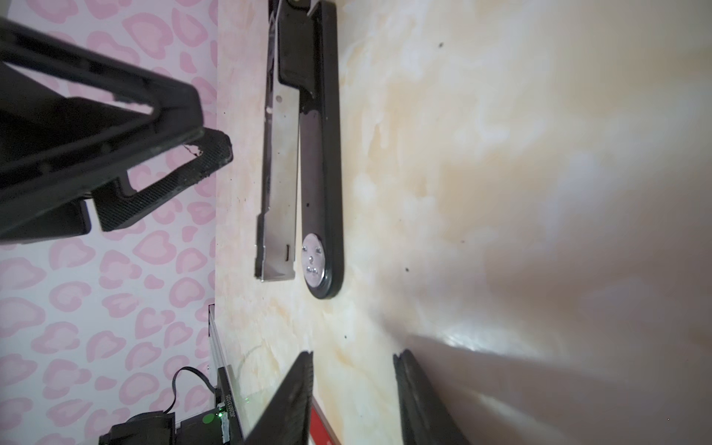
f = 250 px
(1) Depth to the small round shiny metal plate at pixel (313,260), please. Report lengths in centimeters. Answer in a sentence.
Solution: The distance between the lens and the small round shiny metal plate at pixel (313,260) is 13.7cm.
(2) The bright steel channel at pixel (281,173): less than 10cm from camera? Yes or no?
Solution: no
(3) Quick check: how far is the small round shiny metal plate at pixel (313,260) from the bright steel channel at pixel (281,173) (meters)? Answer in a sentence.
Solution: distance from the small round shiny metal plate at pixel (313,260) to the bright steel channel at pixel (281,173) is roughly 0.056m
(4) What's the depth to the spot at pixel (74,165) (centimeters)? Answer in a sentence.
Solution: The distance from the camera to the spot at pixel (74,165) is 7.9cm.
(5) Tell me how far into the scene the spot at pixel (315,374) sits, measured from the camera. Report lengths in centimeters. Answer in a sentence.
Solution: The distance from the camera to the spot at pixel (315,374) is 16.1cm.
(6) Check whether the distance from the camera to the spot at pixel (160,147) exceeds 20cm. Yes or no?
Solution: no
